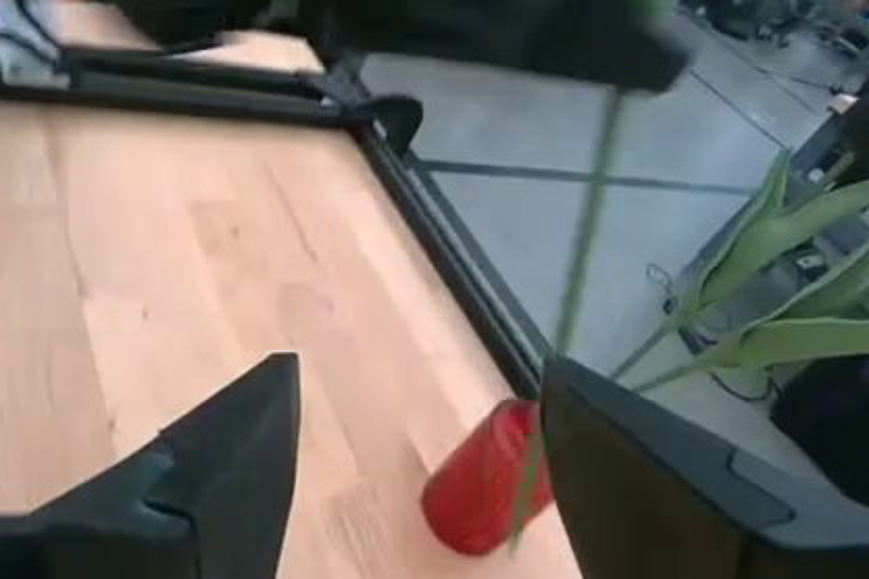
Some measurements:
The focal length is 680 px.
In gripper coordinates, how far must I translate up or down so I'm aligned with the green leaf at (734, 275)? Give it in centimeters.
6.2 cm down
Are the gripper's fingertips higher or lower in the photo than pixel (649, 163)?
lower
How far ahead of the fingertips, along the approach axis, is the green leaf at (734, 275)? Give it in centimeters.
20.0 cm
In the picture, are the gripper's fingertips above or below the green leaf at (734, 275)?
below
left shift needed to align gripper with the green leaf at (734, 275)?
no
